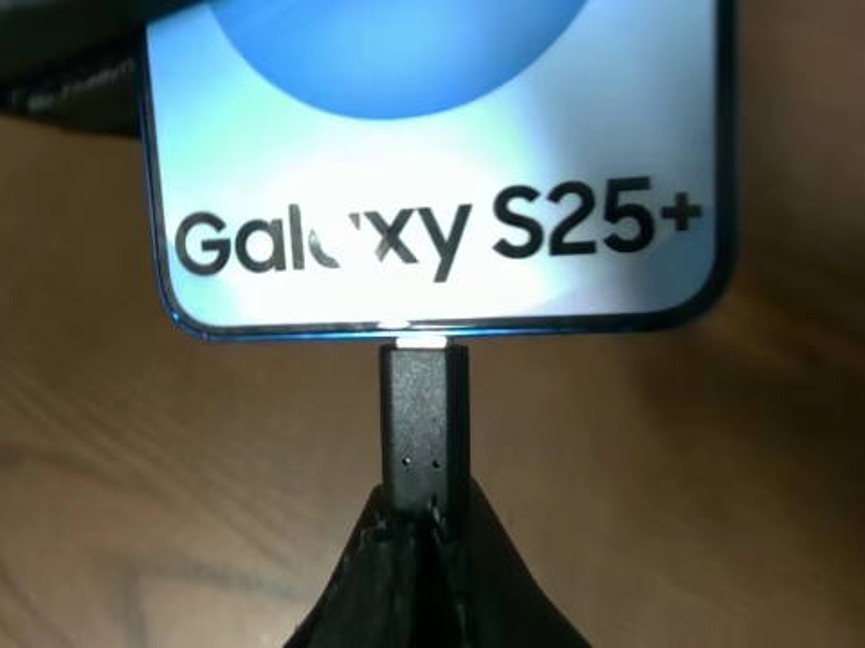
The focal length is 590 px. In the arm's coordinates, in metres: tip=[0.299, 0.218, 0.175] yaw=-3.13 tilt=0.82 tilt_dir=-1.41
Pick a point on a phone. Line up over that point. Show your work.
Phone: at (442, 164)
Spot straight below the gripper: (409, 535)
Offset right in the image ≈ 0.009 m
Offset up in the image ≈ 0.042 m
Image right, in the arm's axes = (cos(yaw), sin(yaw)) = (cos(-3.13), sin(-3.13)) = (-1.000, -0.012)
Image up, in the arm's axes = (-sin(yaw), cos(yaw)) = (0.012, -1.000)
Move = offset right * image right + offset up * image up = 0.009 * (-1.000, -0.012) + 0.042 * (0.012, -1.000) = (-0.008, -0.042) m
Target = tip + move = (0.299, 0.218) + (-0.008, -0.042) = (0.291, 0.176) m
Length of the move = sqrt((-0.008)^2 + (-0.042)^2) = 0.043 m
Already lined up (within 0.02 m)? 0.043 >= 0.02, so no
